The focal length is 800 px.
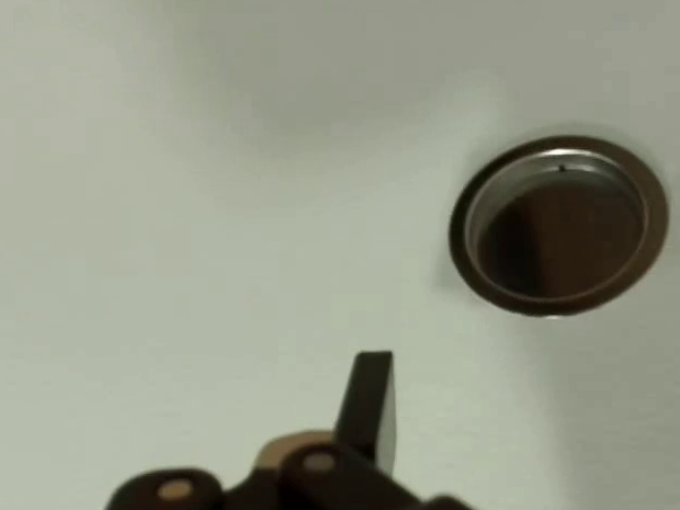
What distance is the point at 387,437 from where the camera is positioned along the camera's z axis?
135 millimetres

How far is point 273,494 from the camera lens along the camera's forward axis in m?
0.12

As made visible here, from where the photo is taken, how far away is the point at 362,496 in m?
0.11

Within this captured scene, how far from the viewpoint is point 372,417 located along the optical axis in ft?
0.42

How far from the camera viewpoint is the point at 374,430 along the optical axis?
0.413 feet
